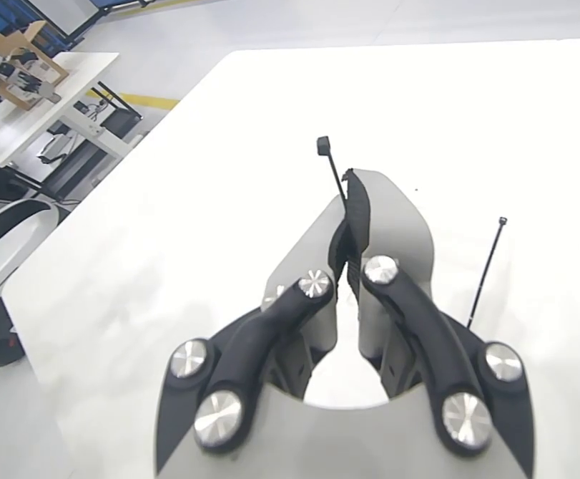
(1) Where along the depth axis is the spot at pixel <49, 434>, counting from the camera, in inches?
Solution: 58.8 in
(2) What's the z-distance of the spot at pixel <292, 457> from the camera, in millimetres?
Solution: 63 mm
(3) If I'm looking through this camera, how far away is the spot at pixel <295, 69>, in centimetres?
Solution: 51.1 cm
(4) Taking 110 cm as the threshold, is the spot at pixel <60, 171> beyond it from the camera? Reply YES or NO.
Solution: YES
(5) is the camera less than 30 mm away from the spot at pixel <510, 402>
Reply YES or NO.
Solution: NO
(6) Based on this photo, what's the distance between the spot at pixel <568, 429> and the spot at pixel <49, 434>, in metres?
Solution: 1.730 m
